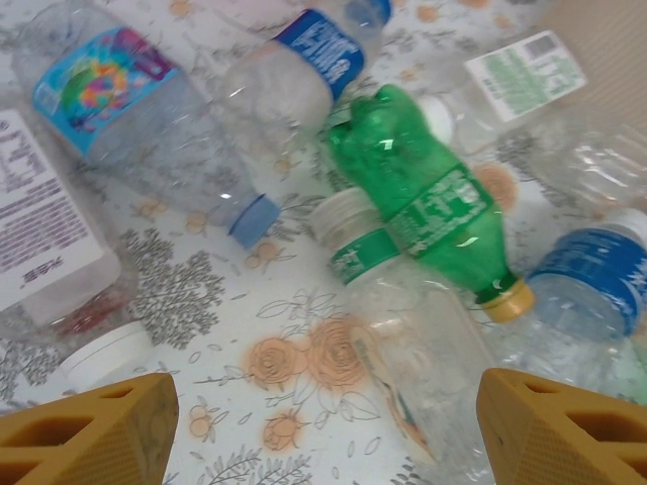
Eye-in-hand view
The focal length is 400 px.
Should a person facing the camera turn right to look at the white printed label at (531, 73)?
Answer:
no
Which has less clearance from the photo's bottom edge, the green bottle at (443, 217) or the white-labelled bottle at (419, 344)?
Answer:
the white-labelled bottle
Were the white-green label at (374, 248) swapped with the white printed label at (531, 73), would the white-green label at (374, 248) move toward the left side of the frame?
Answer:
no
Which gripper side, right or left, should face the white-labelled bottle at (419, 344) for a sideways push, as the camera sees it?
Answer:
right
